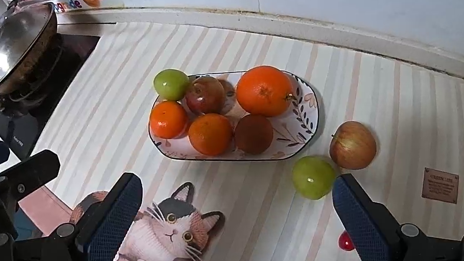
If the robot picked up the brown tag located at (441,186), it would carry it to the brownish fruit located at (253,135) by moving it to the left in the frame.
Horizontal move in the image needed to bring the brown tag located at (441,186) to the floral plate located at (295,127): left.
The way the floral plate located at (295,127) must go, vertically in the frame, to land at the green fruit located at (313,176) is down.
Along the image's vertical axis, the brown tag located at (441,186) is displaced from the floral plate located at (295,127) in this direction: down.
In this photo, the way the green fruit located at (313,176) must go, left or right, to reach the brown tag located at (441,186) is right.
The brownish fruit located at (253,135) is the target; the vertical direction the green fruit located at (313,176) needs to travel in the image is up.
